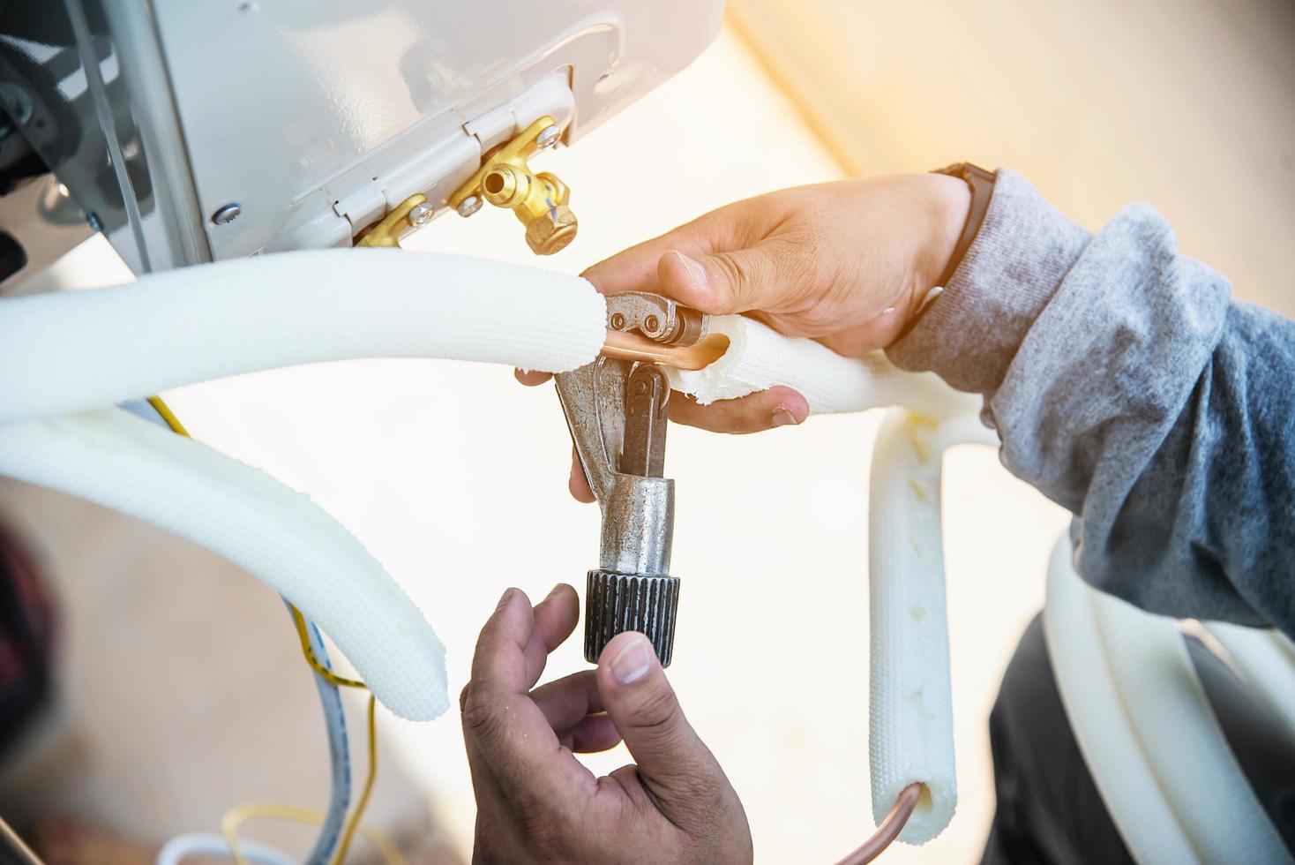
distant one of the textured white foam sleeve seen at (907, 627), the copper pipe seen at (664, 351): the textured white foam sleeve
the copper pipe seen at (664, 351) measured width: 1 cm
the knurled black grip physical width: 4 cm
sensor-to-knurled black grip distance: 51 cm
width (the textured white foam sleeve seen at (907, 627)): 4 cm
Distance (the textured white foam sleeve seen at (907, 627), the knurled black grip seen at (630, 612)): 19 cm
